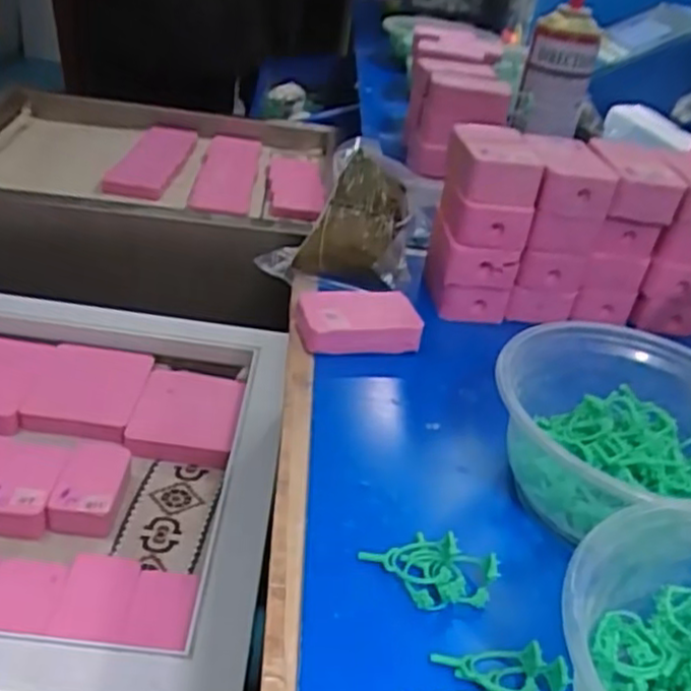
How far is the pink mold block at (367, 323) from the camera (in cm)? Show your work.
Opposite edges: (295, 323), (424, 323)
Physical size ~ 8.0 cm
Size in the image = 424 - 295 = 129 px
Focal length ~ 740 px
Depth = focal length * physical size / size in the image = 740 * 8.0 / 129 = 45.9 cm
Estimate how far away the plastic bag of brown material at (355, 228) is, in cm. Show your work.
Opposite edges: (375, 144), (289, 285)
Physical size ~ 11.9 cm
Size in the image = sqrt((375 - 289)**2 + (285 - 144)**2) = 165 px
Depth = focal length * physical size / size in the image = 740 * 11.9 / 165 = 53.4 cm
